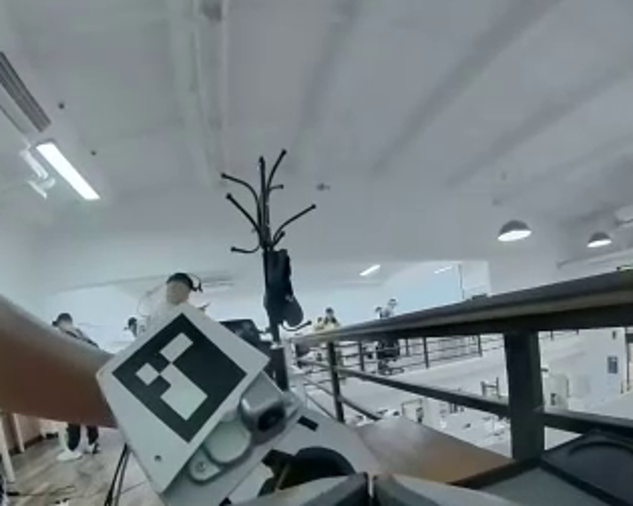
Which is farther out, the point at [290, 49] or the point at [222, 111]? That would be the point at [222, 111].
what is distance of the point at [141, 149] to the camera It's about 13.6ft away.
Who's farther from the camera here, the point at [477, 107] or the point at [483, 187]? Farther: the point at [483, 187]
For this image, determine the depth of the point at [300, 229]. It's roughly 18.4ft from the lens.
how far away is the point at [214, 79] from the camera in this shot It's 10.8ft away.
